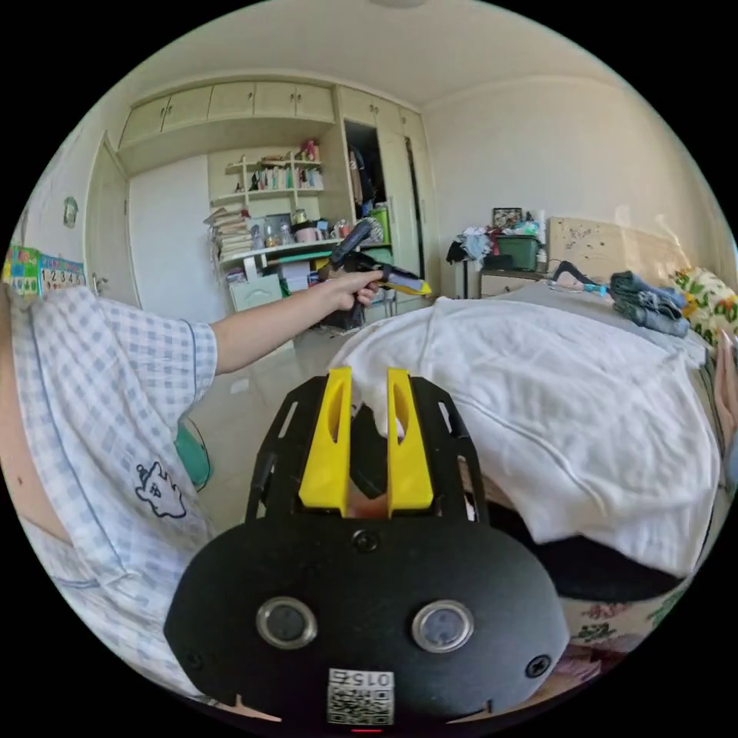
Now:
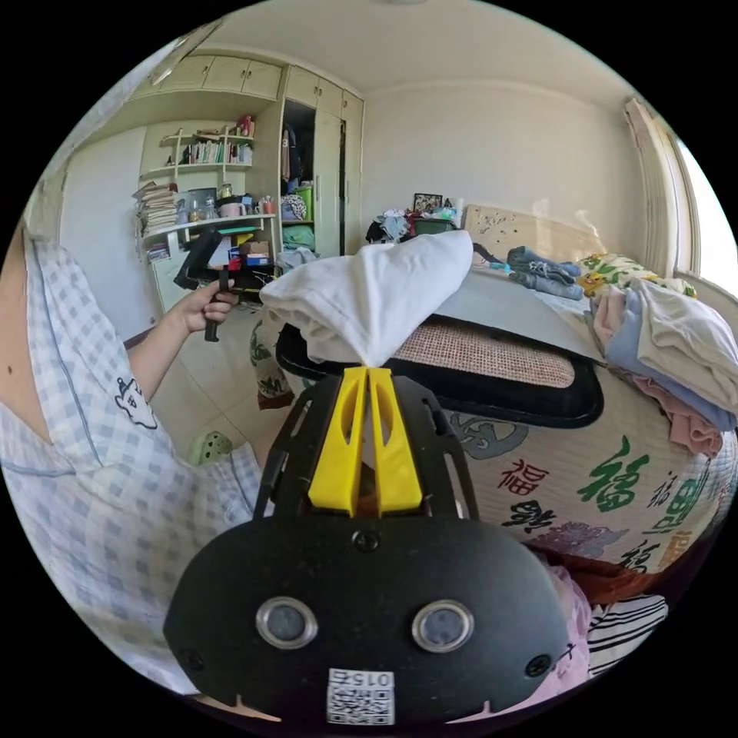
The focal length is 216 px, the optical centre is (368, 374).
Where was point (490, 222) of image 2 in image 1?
[575, 235]
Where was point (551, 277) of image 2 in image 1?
[661, 310]
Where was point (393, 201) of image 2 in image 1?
[473, 218]
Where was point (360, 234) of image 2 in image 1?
[440, 255]
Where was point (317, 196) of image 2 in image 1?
[392, 217]
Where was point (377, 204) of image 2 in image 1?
[455, 222]
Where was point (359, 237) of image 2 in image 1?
[439, 258]
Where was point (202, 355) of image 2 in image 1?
[279, 380]
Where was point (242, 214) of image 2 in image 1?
[318, 239]
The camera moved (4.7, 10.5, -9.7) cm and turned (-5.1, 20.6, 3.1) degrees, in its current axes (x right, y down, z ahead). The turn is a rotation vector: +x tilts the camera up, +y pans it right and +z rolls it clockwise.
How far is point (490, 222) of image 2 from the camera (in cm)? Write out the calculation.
In image 1: (575, 235)
Lens distortion: too large to triangulate
Estimated depth: about 180.9 cm
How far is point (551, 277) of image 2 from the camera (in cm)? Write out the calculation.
In image 1: (661, 310)
Lens distortion: too large to triangulate
Estimated depth: about 61.3 cm
